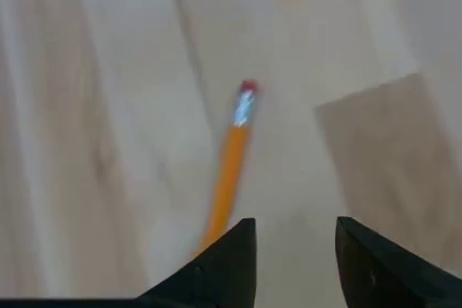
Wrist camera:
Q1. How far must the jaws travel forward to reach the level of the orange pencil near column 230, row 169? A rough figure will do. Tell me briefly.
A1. Something like 4 centimetres.

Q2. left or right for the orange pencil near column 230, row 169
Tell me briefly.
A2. Looks like left.

